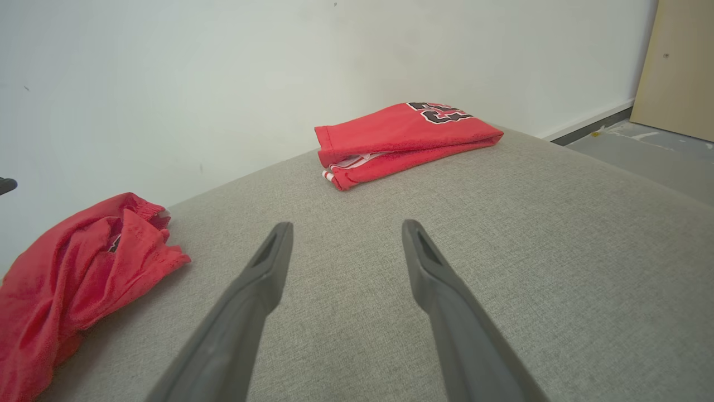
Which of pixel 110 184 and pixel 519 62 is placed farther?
pixel 519 62

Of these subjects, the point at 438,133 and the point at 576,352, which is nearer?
the point at 576,352

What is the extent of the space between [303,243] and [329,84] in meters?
0.449

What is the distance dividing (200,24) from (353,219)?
491 millimetres

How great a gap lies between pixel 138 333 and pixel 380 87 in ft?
1.958

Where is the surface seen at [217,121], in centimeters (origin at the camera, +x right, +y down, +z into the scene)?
(-28.5, -20.2, 55.0)

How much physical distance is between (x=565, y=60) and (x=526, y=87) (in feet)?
0.420

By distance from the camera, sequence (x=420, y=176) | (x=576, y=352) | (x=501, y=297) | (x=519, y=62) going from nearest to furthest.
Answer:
(x=576, y=352)
(x=501, y=297)
(x=420, y=176)
(x=519, y=62)

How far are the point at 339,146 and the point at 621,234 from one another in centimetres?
26.0

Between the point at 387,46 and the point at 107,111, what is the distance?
1.837 feet

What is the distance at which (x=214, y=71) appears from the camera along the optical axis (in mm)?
510

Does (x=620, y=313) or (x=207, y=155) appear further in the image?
(x=207, y=155)

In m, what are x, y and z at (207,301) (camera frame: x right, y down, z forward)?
(-0.124, 0.066, 0.222)

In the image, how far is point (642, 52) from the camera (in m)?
0.745

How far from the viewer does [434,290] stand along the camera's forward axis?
3.09 inches

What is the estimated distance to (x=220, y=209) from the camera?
351mm

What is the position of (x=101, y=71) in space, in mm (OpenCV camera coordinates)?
(-455, -265, 460)

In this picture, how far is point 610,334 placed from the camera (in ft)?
0.458

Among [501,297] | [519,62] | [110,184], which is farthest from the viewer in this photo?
[519,62]

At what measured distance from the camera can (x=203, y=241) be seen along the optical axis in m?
0.294

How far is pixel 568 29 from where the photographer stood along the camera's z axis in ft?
2.150

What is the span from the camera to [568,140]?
2.669ft

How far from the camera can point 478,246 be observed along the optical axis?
8.02 inches
